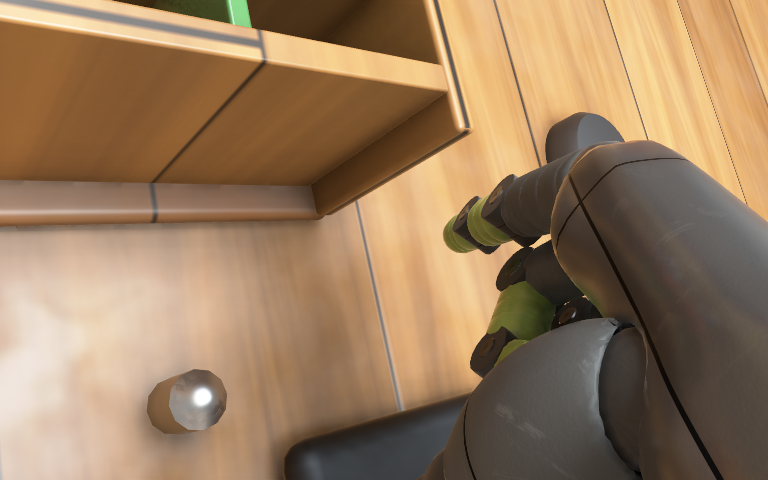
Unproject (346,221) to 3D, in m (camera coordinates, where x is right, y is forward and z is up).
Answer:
(-0.016, 0.266, 0.008)

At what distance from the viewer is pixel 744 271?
0.09 m

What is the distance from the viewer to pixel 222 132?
18.2cm

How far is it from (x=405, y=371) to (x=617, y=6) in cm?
37.7

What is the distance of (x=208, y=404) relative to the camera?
0.594 ft

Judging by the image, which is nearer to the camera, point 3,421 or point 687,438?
point 687,438

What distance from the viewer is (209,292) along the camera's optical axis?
0.22 metres

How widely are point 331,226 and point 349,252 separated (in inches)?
0.52

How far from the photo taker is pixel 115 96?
0.15 metres

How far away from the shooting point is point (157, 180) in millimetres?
207

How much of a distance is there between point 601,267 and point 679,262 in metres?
0.02

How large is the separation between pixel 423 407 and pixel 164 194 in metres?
0.13

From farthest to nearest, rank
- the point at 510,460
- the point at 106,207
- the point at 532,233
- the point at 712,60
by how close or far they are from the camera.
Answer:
1. the point at 712,60
2. the point at 106,207
3. the point at 532,233
4. the point at 510,460

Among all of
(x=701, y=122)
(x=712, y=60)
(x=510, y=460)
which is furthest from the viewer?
(x=712, y=60)

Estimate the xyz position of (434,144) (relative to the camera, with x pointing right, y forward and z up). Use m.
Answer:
(0.016, 0.195, 0.030)

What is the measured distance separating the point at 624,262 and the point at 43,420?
0.16m

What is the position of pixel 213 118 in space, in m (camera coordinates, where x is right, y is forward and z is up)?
(-0.047, 0.172, 0.033)

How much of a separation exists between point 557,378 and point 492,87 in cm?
28.7

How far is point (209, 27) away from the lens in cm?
14.1

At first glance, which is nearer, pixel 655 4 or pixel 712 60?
pixel 655 4

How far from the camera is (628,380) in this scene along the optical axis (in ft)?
0.30

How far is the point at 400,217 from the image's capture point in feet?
0.94

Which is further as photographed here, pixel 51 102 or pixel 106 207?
pixel 106 207
